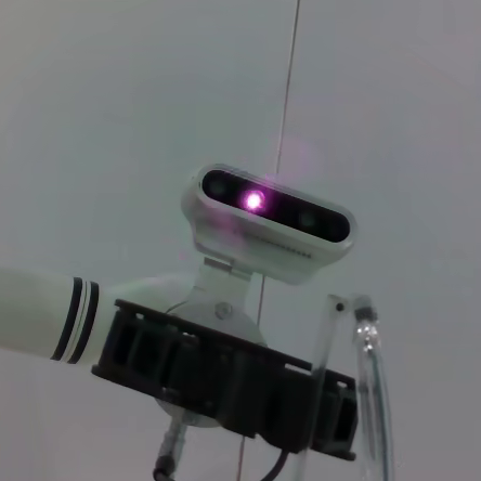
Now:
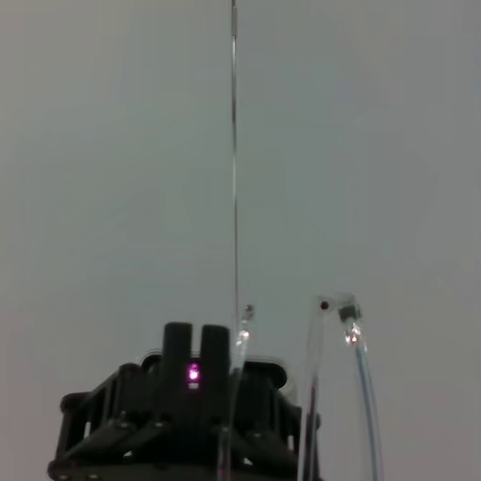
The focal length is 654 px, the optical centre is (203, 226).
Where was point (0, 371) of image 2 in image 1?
[40, 152]
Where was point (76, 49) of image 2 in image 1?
out of view
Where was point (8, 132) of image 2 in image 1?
out of view
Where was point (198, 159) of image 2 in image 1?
out of view
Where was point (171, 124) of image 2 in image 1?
out of view
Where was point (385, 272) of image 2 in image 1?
[449, 92]
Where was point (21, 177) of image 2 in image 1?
out of view
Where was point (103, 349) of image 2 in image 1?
[143, 142]
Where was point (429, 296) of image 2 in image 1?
out of view
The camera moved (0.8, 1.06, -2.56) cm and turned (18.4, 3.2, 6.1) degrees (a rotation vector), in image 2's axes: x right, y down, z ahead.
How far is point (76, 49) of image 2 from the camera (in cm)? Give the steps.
In image 1: out of view, so can't triangulate
Estimated depth ≈ 82.3 cm
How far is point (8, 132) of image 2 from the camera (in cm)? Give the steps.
In image 1: out of view, so can't triangulate
Estimated depth ≈ 79.0 cm
